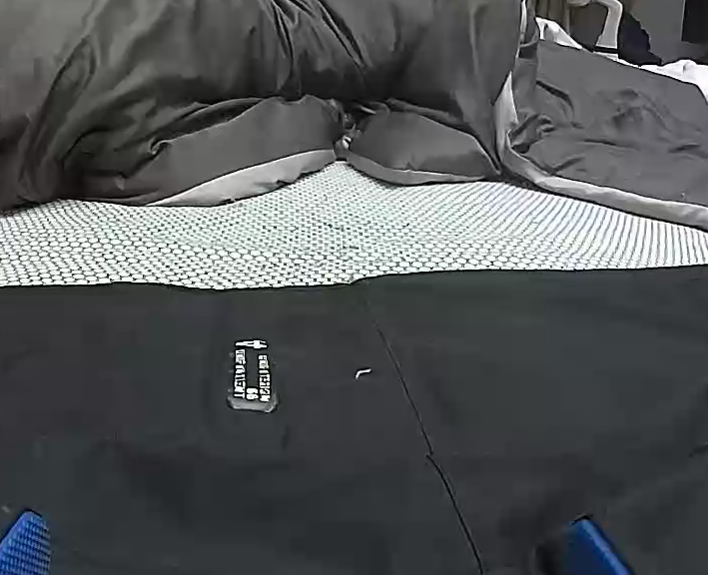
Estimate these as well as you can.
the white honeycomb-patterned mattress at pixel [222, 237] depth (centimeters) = 57
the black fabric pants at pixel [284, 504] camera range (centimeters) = 23
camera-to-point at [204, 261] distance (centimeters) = 51
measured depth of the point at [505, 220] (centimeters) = 66
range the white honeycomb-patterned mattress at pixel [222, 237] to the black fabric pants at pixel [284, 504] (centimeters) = 38
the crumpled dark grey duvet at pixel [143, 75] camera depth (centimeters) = 63
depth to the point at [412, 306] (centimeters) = 42
